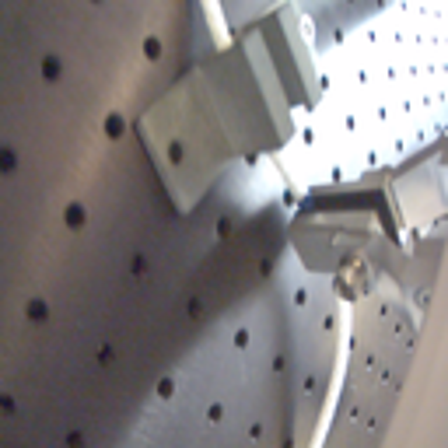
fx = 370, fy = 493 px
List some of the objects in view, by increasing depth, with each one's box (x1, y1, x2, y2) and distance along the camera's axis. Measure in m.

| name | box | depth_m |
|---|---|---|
| gray metal bracket | [136, 7, 318, 214] | 0.119 |
| white cable | [200, 0, 231, 52] | 0.123 |

